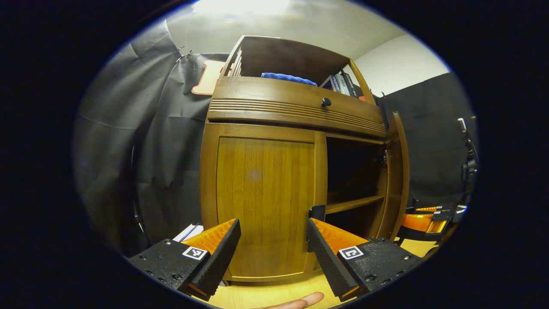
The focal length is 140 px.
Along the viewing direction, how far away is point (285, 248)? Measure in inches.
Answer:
9.7 inches
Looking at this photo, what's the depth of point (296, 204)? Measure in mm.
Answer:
267 millimeters
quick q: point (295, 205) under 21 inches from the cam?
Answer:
yes
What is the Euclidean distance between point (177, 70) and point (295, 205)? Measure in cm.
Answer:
96.8 centimeters
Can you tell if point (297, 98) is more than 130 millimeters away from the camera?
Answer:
yes
